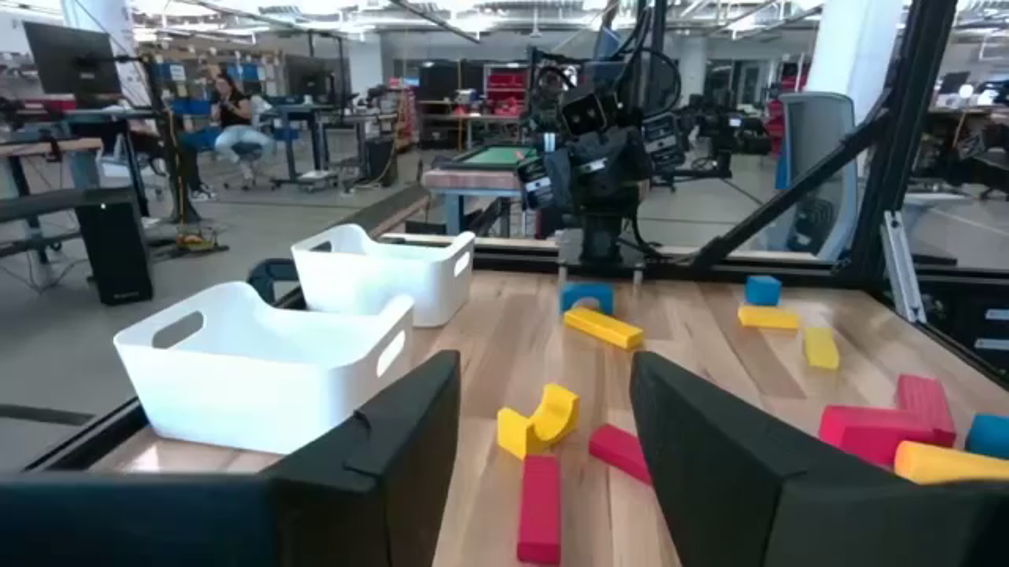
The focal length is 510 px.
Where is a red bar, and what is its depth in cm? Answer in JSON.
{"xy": [919, 391], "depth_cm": 39.9}
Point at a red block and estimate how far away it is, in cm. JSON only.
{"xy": [541, 470], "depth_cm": 33.4}
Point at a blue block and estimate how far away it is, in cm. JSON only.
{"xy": [762, 284], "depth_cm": 63.8}
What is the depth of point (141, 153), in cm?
402.1
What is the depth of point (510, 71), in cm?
432.6
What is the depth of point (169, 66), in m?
4.111
